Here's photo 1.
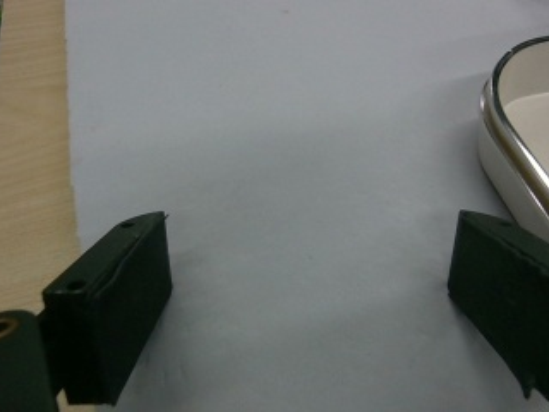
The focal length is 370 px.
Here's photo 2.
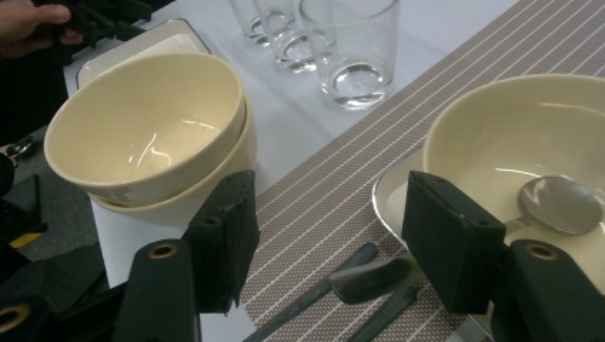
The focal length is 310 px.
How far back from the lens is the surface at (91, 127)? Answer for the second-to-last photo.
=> Approximately 5.3 inches
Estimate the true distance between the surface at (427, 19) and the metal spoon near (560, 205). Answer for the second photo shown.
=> Approximately 9.5 inches
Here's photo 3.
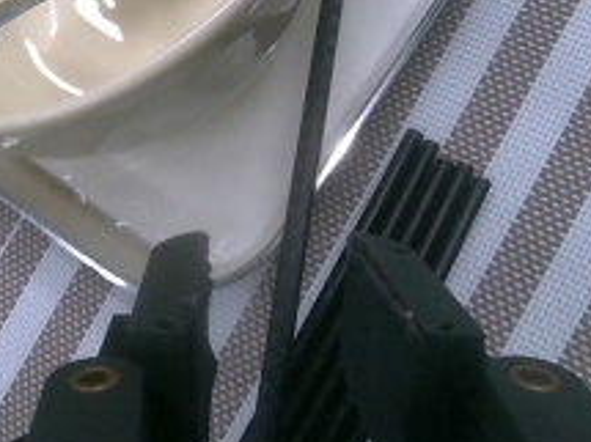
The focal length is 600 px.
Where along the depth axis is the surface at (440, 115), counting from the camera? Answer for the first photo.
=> Approximately 5.3 inches
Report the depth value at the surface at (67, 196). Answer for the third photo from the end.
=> Approximately 5.4 inches
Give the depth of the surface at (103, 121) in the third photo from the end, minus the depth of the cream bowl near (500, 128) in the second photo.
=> -1.8 inches
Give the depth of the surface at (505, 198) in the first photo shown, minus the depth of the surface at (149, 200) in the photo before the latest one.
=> -2.5 inches
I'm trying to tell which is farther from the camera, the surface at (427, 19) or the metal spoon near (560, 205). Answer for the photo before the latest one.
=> The surface at (427, 19)
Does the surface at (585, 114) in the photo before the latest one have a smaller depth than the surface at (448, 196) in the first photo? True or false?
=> False
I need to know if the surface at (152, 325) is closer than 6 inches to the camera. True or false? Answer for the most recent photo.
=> True
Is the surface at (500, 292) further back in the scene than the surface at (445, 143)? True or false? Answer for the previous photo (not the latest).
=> False
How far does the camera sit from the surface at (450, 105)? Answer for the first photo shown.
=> Approximately 5.3 inches
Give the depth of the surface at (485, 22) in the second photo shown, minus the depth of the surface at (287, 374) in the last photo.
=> 6.3 inches
